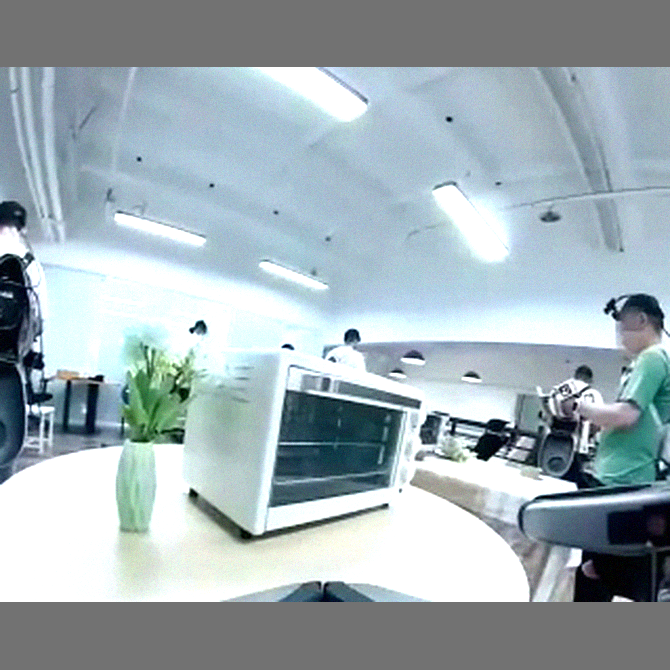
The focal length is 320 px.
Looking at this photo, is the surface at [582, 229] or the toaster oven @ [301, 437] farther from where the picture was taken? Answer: The surface at [582, 229]
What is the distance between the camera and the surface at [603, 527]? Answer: Approximately 5.2 in
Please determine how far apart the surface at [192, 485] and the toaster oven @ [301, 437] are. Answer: Approximately 10.0 in
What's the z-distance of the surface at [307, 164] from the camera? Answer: Approximately 166.6 in
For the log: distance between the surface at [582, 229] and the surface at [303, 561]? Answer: Approximately 203.1 in
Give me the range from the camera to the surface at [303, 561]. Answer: Approximately 14.2 in
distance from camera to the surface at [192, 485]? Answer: Approximately 19.8 in
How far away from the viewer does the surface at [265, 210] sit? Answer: Approximately 213.2 in
